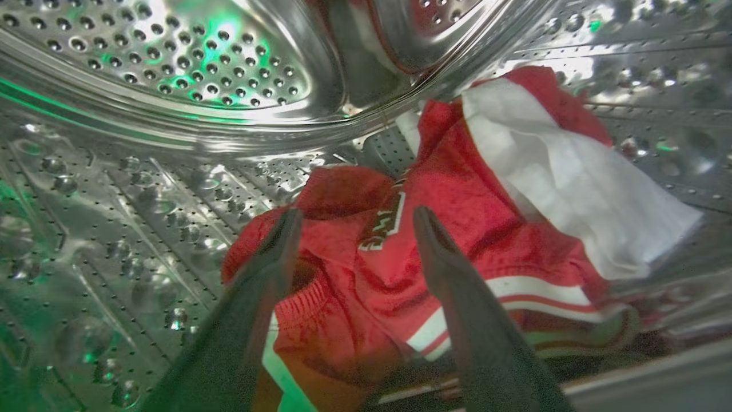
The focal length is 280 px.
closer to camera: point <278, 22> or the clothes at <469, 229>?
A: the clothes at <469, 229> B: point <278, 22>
A
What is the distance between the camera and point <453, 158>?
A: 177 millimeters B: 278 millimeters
A
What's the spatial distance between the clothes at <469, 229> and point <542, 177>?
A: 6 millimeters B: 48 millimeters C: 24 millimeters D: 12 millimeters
B
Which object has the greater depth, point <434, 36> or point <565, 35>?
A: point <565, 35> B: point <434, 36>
B
